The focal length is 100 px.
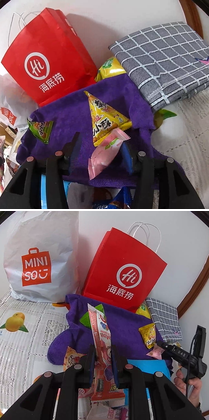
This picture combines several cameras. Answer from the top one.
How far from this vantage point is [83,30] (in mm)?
248

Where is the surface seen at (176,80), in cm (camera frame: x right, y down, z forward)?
(13.0, -4.6, 14.1)

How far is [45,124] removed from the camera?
23.7cm

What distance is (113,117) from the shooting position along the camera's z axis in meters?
0.151

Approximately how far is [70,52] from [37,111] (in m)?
0.238

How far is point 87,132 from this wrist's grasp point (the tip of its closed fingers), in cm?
6.8

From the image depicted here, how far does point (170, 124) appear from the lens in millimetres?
129

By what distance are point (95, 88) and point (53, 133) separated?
0.533ft

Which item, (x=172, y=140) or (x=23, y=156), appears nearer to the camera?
(x=172, y=140)

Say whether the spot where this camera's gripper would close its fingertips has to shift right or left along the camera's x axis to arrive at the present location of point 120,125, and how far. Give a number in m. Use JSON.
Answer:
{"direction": "right", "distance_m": 0.029}

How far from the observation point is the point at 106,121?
14.9 centimetres

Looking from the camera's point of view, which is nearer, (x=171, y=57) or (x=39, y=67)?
(x=171, y=57)

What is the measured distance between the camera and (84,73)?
23.4cm

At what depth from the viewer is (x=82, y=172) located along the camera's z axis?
0.430 ft

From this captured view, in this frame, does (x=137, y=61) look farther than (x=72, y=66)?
No

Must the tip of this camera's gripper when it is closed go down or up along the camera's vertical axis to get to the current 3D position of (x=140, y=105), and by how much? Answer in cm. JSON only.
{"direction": "up", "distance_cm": 4.1}

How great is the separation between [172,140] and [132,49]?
225 mm

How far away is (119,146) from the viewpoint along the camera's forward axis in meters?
0.095

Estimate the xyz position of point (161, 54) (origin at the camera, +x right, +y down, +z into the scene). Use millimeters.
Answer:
(138, -121, 190)

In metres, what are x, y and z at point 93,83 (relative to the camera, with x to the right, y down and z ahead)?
(-0.030, -0.054, 0.255)

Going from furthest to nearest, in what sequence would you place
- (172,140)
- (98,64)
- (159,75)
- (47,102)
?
1. (98,64)
2. (47,102)
3. (159,75)
4. (172,140)

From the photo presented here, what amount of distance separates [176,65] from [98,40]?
9.52 inches

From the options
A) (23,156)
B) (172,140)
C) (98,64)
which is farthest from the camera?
(98,64)

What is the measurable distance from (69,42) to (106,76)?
4.92 inches

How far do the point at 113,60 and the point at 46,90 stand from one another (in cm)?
21.3

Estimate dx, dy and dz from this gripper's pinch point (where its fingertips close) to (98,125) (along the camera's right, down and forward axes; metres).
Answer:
(-0.005, -0.010, 0.022)

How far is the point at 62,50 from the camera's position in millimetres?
187
